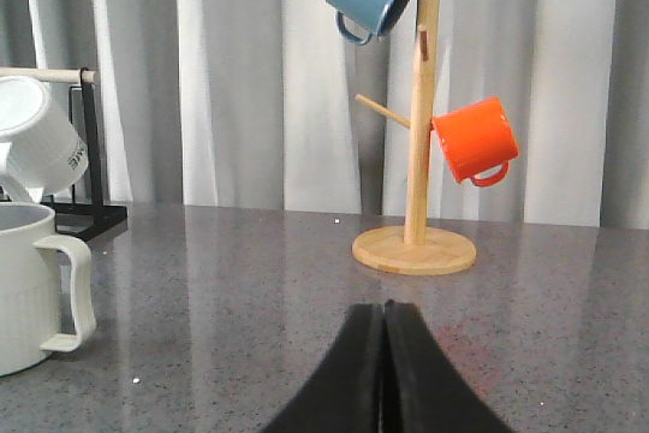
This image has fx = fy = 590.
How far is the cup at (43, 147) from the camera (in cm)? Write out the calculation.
True size ≈ 10.9 cm
Opposite edges: (43, 85), (43, 194)
Size in pixels = 194 − 85 = 109 px
Distance = focal length × true size / size in pixels = 590 × 10.9 / 109 = 59.0 cm
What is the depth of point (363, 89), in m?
0.772
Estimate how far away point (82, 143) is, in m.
0.630
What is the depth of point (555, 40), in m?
0.705
